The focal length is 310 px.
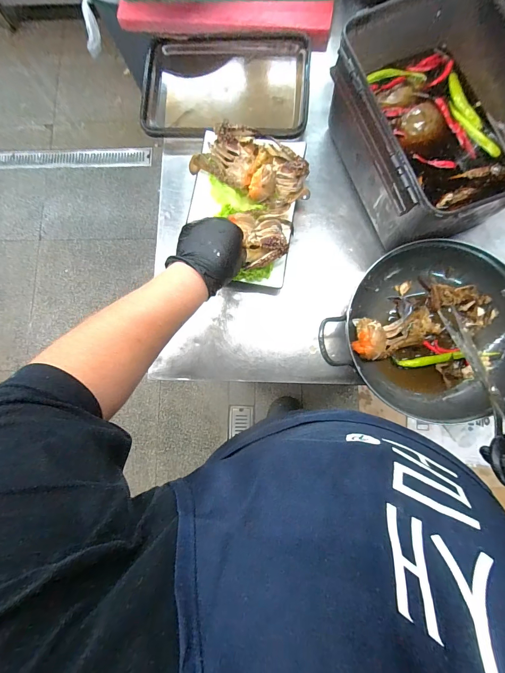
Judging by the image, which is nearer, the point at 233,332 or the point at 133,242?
the point at 233,332

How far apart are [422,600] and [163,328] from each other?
0.995 ft

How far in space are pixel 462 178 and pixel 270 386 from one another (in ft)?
2.974

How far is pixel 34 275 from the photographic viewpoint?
1388 millimetres

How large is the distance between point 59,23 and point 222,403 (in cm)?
209.5

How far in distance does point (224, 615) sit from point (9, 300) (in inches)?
66.50

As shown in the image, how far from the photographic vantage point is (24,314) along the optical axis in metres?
1.382

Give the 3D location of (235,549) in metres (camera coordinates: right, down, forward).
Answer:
(-0.010, 0.125, 0.181)

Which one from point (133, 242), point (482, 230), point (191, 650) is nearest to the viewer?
point (191, 650)

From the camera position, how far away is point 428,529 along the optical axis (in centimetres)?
22.9

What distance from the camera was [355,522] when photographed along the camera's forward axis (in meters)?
0.212

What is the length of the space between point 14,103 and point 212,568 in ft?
7.102

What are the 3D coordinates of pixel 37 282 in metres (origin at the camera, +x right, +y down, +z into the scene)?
(-0.965, -0.242, 1.382)

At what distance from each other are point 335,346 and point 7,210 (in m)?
1.655

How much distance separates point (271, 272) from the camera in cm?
48.9

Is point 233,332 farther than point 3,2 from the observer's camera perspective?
No

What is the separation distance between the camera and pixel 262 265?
473 millimetres

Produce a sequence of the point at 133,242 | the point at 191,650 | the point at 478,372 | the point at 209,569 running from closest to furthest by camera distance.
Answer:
the point at 191,650, the point at 209,569, the point at 478,372, the point at 133,242

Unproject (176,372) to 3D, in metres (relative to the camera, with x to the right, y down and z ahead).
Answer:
(-0.126, 0.060, 0.508)

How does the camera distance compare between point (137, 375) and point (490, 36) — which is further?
point (490, 36)

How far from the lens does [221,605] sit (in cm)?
15.5

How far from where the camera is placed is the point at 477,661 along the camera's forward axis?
0.166 metres

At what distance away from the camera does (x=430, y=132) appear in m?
0.455
